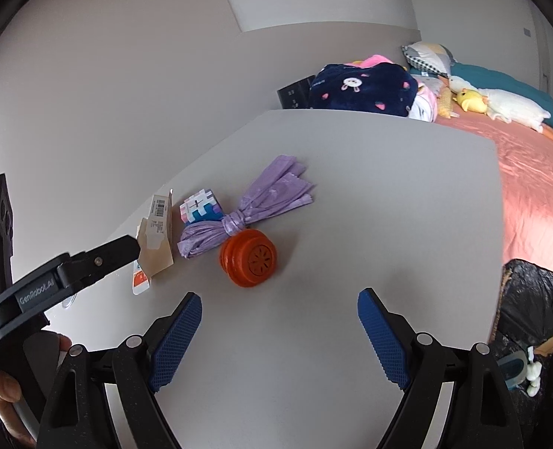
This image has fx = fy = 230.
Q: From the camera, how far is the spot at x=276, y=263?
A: 17.5 centimeters
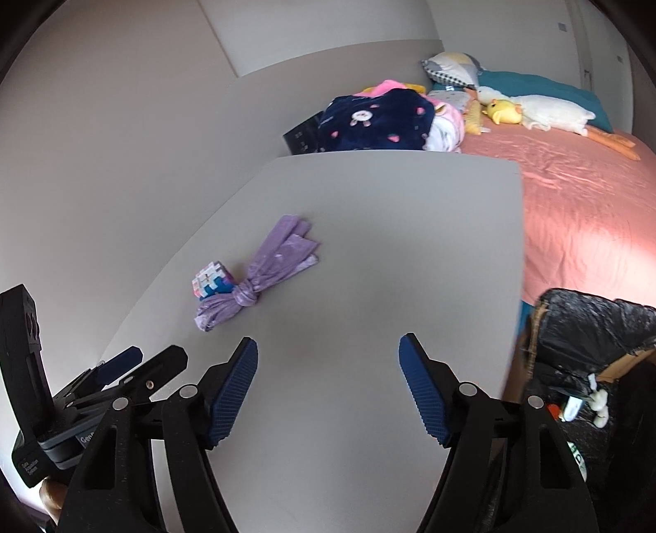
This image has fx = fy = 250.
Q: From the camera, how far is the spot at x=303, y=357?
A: 19.2 centimeters
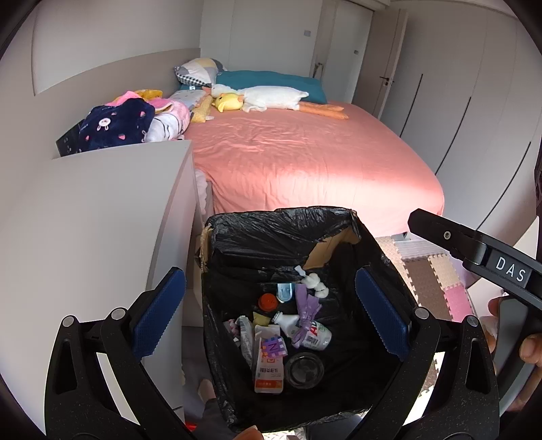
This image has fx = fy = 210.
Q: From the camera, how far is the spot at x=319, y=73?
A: 333.0 centimeters
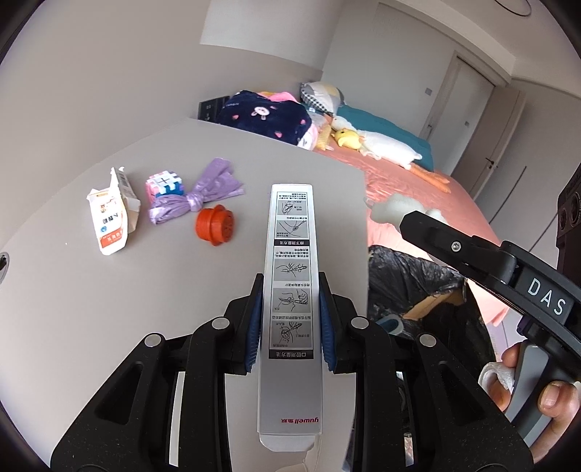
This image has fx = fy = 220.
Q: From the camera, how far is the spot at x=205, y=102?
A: 54.7 centimeters
